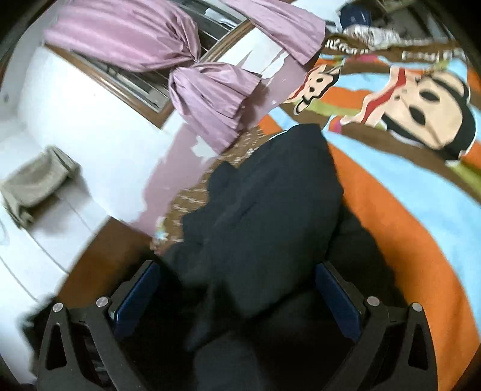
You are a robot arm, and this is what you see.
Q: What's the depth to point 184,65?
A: 32 in.
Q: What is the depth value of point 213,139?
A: 40 in.
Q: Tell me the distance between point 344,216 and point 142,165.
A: 52 in.
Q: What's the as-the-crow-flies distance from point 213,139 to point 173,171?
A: 14 in.
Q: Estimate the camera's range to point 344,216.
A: 5 in.
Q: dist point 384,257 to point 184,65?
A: 48 in.
